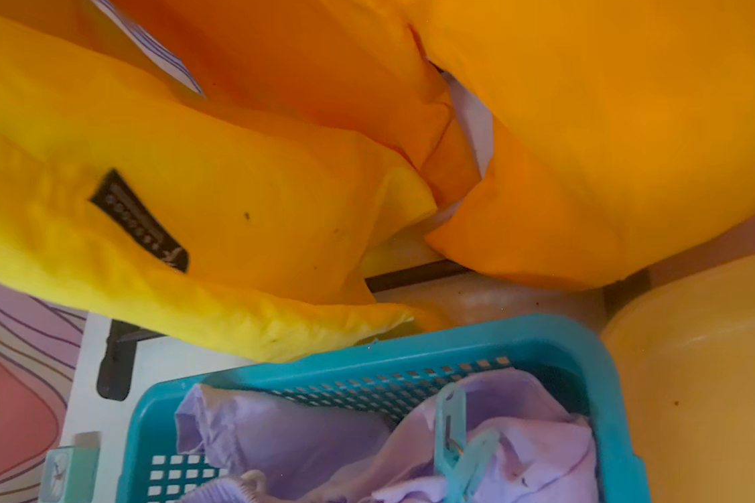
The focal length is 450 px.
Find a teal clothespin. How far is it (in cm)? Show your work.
Position in the image: (464, 456)
Edges: (434, 449), (496, 449)
Size in the image = 496 - 434 = 62 px
True size ≈ 2.7 cm
Depth = focal length × true size / size in the image = 450 × 2.7 / 62 = 19.6 cm
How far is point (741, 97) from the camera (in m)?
0.12
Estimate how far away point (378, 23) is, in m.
0.23
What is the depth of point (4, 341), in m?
0.61
